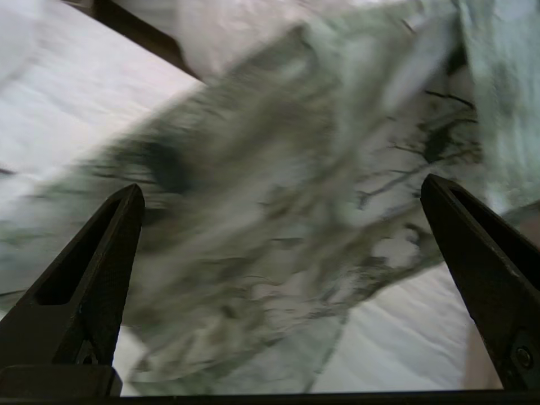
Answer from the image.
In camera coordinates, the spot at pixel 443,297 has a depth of 27 inches.
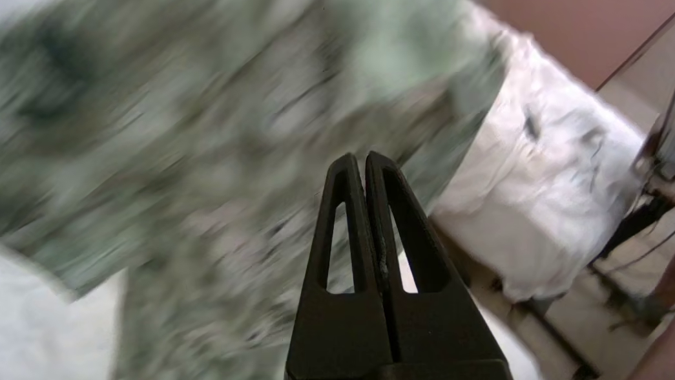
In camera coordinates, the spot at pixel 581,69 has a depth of 108 inches.
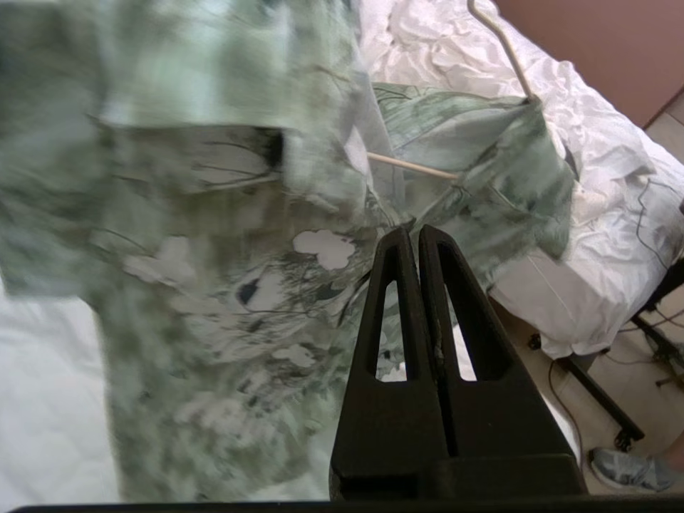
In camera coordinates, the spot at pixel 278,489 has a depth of 22 inches.
